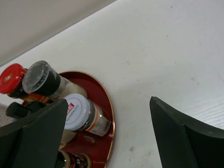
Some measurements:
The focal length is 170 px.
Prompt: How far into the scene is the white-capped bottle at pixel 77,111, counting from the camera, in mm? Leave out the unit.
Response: 269

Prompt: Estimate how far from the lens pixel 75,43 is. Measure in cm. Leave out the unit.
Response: 50.9

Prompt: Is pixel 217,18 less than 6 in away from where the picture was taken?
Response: No.

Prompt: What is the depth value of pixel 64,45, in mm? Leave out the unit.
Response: 528

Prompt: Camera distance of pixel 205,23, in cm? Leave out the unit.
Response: 34.8

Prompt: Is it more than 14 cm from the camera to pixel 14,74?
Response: Yes.

